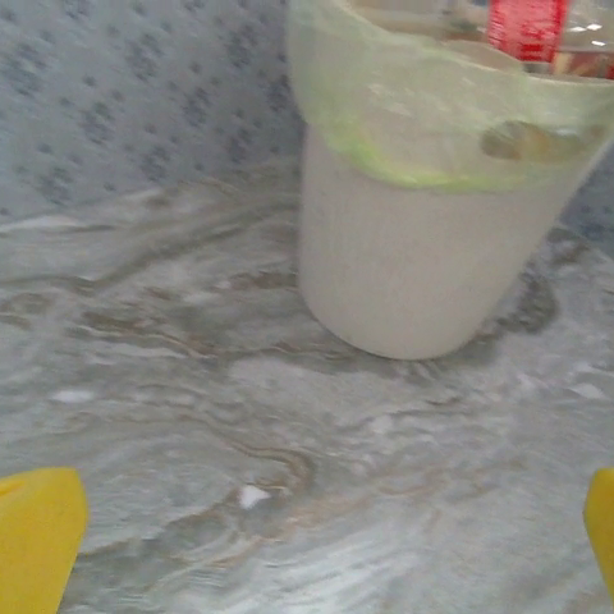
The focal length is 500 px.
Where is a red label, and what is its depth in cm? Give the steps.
Pixel: (523, 26)
Opposite edges: (488, 31), (560, 31)
Apparent size = 560 - 488 = 72 px
Actual size ≈ 4.5 cm
Distance from the camera = focal length · actual size / apparent size = 500 · 4.5 / 72 = 31.2 cm
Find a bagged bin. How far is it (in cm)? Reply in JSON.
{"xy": [447, 156], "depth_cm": 32.0}
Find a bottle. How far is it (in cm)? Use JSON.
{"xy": [546, 35], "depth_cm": 32.0}
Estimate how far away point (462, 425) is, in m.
0.473
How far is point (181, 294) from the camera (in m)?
0.527
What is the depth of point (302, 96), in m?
0.357
